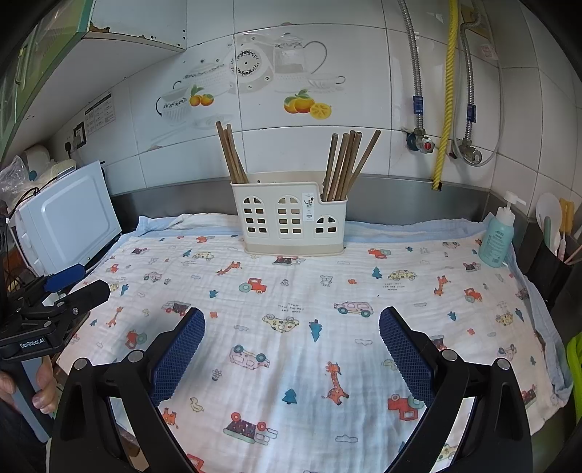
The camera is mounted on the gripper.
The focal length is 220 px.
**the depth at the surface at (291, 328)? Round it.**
28 centimeters

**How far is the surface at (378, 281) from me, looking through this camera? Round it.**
34 centimeters

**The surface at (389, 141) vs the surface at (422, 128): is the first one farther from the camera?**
yep

